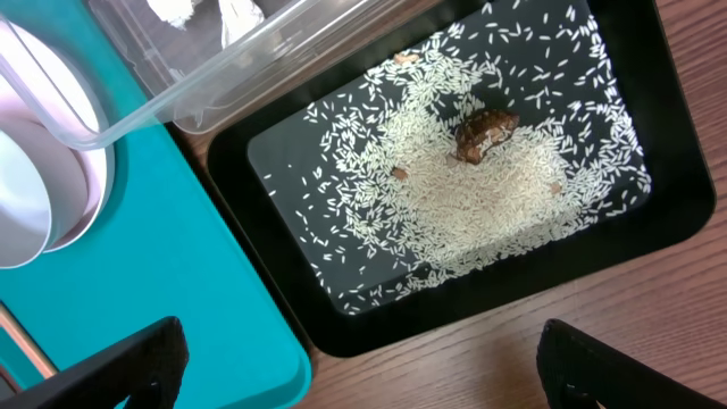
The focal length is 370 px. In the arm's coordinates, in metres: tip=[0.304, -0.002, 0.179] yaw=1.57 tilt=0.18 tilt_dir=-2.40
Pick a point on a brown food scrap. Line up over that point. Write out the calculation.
Brown food scrap: pixel (491, 124)
Where the gripper would land: (392, 177)
Error right in the image ≈ 0.061 m
Error up in the image ≈ 0.040 m
Image right, in the arm's axes = (cos(yaw), sin(yaw)) = (cos(1.57), sin(1.57)) = (0.001, 1.000)
Image up, in the arm's axes = (-sin(yaw), cos(yaw)) = (-1.000, 0.001)
Move = error right × image right + error up × image up = 0.061 × (0.001, 1.000) + 0.040 × (-1.000, 0.001) = (-0.040, 0.061) m
New position = tip + move = (0.304, -0.002) + (-0.040, 0.061) = (0.264, 0.059) m
Length of the move = √((-0.040)² + 0.061²) = 0.073 m
Lined up already (within 0.02 m)? 0.073 ≥ 0.02, so no
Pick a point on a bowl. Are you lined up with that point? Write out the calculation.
Bowl: pixel (41, 177)
Where the gripper would land: (392, 177)
Error right in the image ≈ -0.238 m
Error up in the image ≈ 0.004 m
Image right, in the arm's axes = (cos(yaw), sin(yaw)) = (cos(1.57), sin(1.57)) = (0.001, 1.000)
Image up, in the arm's axes = (-sin(yaw), cos(yaw)) = (-1.000, 0.001)
Move = error right × image right + error up × image up = -0.238 × (0.001, 1.000) + 0.004 × (-1.000, 0.001) = (-0.004, -0.238) m
New position = tip + move = (0.304, -0.002) + (-0.004, -0.238) = (0.300, -0.240) m
Length of the move = √((-0.004)² + (-0.238)²) = 0.238 m
Lined up (within 0.02 m)? 0.238 ≥ 0.02, so no
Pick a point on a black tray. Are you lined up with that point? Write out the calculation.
Black tray: pixel (657, 225)
Where the gripper would land: (392, 177)
Error right in the image ≈ 0.173 m
Error up in the image ≈ -0.023 m
Image right, in the arm's axes = (cos(yaw), sin(yaw)) = (cos(1.57), sin(1.57)) = (0.001, 1.000)
Image up, in the arm's axes = (-sin(yaw), cos(yaw)) = (-1.000, 0.001)
Move = error right × image right + error up × image up = 0.173 × (0.001, 1.000) + (-0.023) × (-1.000, 0.001) = (0.023, 0.173) m
New position = tip + move = (0.304, -0.002) + (0.023, 0.173) = (0.327, 0.171) m
Length of the move = √(0.023² + 0.173²) = 0.175 m
Lined up (within 0.02 m)? 0.175 ≥ 0.02, so no
